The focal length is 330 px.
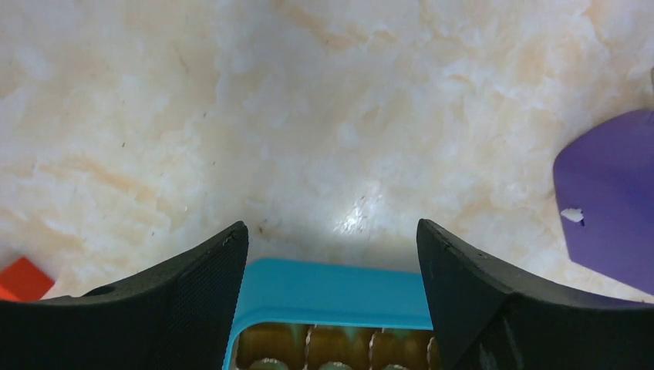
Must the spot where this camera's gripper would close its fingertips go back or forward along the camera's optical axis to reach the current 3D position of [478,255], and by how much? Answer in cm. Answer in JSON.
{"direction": "back", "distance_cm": 4.8}

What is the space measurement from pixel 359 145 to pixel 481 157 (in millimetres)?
91

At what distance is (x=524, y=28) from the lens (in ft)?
0.699

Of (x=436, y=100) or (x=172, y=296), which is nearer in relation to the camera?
(x=172, y=296)

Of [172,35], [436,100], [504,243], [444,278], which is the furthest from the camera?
[504,243]

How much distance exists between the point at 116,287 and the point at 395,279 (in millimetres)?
195

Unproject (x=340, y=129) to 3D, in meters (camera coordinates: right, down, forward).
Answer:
(0.005, -0.035, 0.213)

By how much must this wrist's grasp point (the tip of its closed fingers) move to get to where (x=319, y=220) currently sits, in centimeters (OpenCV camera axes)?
(-0.9, 0.5, 8.1)

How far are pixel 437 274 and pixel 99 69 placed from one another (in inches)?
7.83

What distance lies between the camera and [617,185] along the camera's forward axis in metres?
0.207

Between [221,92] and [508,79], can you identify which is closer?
[221,92]

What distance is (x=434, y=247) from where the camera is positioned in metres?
0.122

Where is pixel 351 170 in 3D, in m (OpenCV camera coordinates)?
(0.012, -0.010, 0.223)

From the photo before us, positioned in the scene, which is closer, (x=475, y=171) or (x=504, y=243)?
(x=475, y=171)

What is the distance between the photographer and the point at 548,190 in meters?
0.255

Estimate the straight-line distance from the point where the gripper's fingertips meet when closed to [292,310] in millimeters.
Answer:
62

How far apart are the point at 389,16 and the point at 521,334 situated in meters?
0.184

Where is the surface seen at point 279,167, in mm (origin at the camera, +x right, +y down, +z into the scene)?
(-34, -11, 214)

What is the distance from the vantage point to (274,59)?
193mm

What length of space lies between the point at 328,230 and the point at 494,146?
0.132 m

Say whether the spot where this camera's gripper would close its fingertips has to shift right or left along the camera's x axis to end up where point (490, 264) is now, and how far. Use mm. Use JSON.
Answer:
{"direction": "right", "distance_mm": 45}

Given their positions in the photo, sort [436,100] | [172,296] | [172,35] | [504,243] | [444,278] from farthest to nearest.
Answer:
[504,243], [436,100], [172,35], [444,278], [172,296]

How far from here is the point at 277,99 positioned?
20.0cm

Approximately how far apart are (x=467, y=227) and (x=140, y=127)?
23.2cm

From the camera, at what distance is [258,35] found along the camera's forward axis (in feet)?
0.615

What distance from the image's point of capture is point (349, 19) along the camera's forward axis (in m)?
0.193

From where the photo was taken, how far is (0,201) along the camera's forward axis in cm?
19.1
